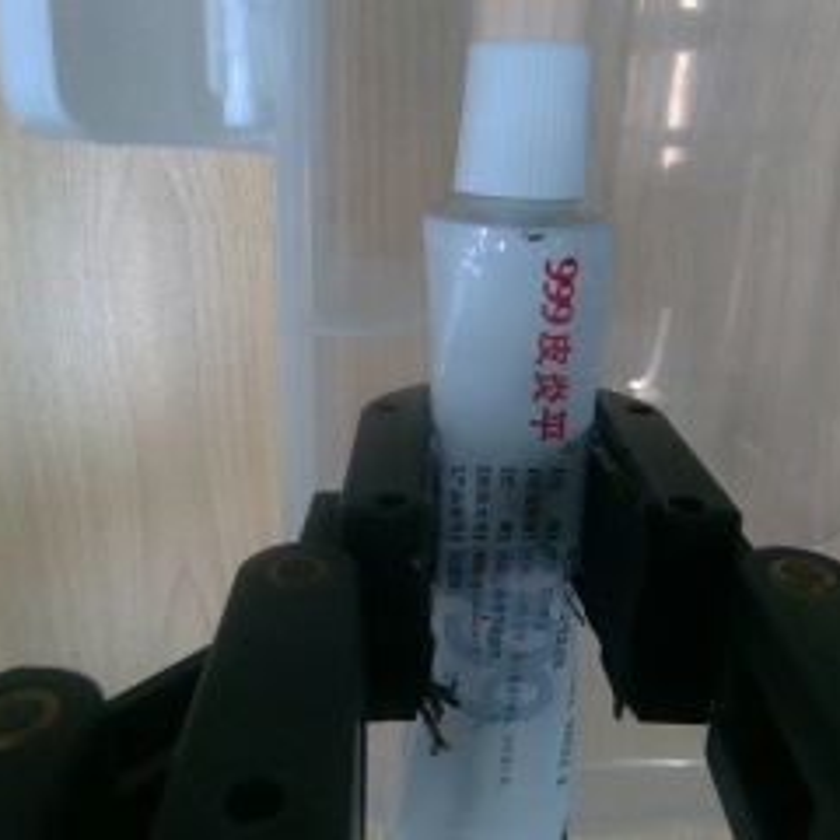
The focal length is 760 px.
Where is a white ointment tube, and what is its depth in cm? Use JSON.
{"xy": [516, 236], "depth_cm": 7.8}
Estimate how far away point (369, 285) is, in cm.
21.5
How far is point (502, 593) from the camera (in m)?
0.091
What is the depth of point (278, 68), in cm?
19.6
